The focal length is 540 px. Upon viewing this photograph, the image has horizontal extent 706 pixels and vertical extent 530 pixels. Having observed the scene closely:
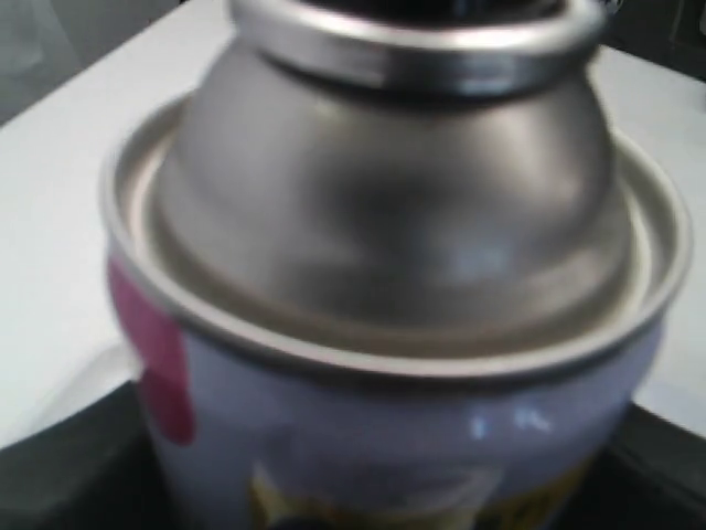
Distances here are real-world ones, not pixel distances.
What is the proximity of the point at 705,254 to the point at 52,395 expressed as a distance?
452mm

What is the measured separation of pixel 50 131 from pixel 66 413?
0.788 feet

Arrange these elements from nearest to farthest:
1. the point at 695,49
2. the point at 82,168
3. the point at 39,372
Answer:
1. the point at 39,372
2. the point at 82,168
3. the point at 695,49

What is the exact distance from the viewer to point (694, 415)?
332mm

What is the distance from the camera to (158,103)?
468mm

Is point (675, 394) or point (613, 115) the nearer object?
point (675, 394)

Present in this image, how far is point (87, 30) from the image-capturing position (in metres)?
0.71

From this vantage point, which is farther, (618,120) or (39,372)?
(618,120)

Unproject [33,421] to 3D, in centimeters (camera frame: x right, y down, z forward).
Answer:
(-17.2, 9.8, 29.7)

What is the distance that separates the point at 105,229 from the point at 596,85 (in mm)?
466

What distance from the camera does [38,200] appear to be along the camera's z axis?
1.301ft

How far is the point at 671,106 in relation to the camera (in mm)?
527

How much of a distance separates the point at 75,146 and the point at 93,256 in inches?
4.42

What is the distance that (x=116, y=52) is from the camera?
506mm

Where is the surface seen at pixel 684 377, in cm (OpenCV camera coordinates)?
(21.1, 8.6, 34.8)

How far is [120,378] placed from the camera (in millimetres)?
320

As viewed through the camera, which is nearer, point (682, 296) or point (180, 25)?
point (682, 296)

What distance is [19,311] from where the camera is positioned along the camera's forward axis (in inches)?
13.48

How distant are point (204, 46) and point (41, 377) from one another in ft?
1.10

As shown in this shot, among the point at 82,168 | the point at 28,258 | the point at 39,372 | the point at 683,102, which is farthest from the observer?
the point at 683,102

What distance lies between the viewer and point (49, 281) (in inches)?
14.08

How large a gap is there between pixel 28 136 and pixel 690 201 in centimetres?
53.5

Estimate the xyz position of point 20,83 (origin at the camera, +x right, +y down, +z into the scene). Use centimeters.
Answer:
(-36.3, -17.2, 60.2)
